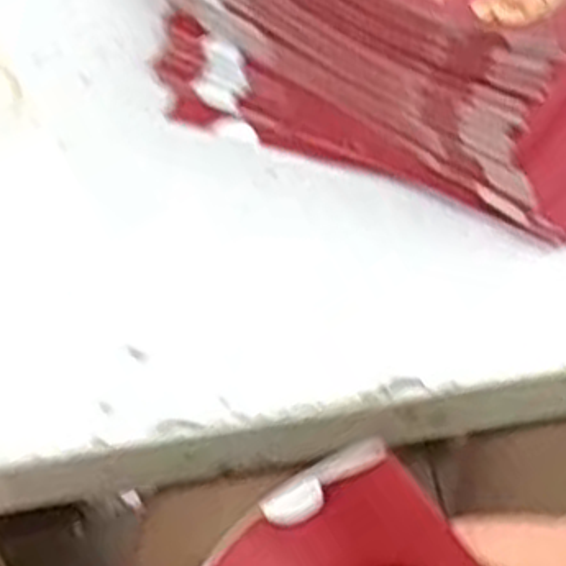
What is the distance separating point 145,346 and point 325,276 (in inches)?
2.36

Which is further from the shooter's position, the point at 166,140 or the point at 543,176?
the point at 166,140

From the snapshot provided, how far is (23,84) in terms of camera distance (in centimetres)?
41.5

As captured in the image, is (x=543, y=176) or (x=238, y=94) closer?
(x=543, y=176)

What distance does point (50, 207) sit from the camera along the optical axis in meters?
0.393

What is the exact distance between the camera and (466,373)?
0.355 m

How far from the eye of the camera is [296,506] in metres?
0.264

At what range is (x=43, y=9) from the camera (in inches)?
17.03

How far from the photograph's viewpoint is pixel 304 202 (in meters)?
0.388

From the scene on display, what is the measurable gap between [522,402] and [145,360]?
114mm

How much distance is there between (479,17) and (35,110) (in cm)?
15.7

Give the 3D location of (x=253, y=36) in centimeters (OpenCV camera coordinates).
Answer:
(-1.0, -8.2, 39.7)

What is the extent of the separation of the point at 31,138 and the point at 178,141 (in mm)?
48

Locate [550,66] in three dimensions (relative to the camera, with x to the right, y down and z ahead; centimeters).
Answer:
(7.6, -6.2, 33.3)

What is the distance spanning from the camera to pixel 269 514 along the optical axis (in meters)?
0.263

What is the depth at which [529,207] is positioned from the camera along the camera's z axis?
14.33 inches

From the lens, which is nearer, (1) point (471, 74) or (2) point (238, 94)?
(1) point (471, 74)

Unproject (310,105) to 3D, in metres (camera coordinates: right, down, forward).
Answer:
(0.009, -0.059, 0.398)

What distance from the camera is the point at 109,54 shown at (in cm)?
41.8

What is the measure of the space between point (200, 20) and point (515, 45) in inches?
4.80
